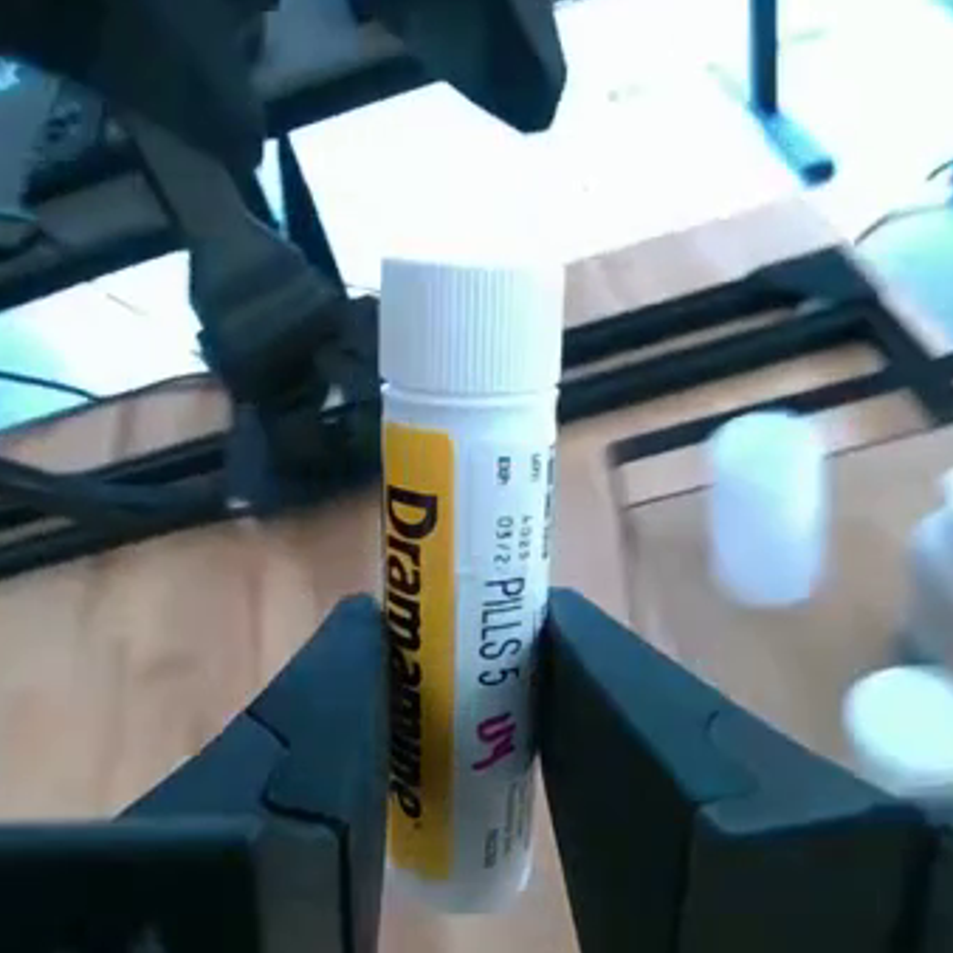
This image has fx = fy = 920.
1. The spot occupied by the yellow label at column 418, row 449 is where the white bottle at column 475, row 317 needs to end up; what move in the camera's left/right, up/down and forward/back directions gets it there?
0.005 meters to the left / 0.012 meters down / 0.005 meters forward.
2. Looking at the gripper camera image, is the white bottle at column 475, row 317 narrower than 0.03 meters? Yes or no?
Yes.
